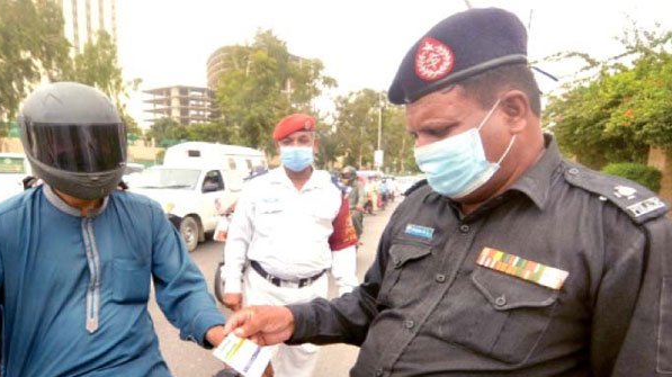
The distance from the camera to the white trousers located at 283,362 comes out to 9.0 feet.
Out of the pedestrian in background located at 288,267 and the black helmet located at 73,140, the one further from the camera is the pedestrian in background.
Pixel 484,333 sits 4.2 feet from the camera.
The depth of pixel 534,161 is 4.6 feet.
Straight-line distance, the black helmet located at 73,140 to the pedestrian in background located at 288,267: 4.3 feet.
